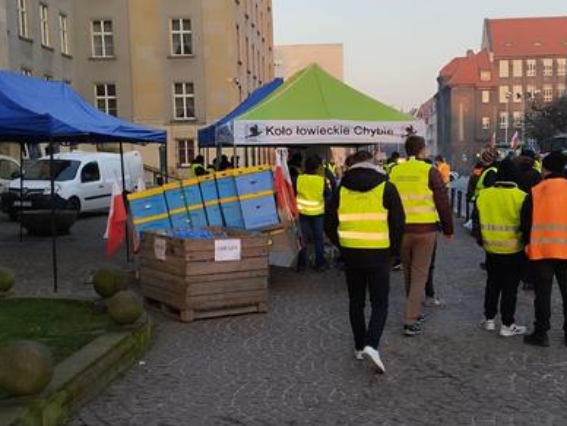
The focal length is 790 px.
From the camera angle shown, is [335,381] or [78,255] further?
[78,255]

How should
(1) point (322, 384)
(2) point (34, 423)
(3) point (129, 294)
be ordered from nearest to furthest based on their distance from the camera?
(2) point (34, 423) → (1) point (322, 384) → (3) point (129, 294)

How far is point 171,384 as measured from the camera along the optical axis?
244 inches

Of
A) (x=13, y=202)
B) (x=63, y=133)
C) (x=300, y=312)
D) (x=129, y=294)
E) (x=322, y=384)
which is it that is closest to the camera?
(x=322, y=384)

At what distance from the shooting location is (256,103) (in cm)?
1419

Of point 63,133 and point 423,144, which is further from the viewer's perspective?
point 63,133

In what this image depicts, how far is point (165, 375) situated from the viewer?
21.1 feet

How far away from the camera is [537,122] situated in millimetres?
65471

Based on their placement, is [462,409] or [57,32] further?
[57,32]

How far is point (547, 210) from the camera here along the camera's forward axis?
698cm

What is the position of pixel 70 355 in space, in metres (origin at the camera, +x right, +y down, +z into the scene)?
(-1.74, 1.16, 6.54)

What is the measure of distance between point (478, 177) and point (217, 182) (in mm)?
6891

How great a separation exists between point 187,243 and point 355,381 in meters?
2.90

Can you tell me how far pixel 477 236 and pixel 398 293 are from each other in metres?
2.57

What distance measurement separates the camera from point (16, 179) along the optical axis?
2499 cm

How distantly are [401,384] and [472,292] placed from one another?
4.47m

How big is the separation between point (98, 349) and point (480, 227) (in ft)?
12.2

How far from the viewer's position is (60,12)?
44.1m

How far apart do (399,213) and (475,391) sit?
1.61 m

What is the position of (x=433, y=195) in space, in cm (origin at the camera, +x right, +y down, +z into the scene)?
(152, -18, 789)

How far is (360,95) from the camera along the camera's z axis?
42.1ft

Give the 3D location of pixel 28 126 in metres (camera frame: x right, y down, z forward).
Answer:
(-3.36, -1.14, 10.66)

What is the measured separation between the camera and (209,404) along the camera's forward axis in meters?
5.66
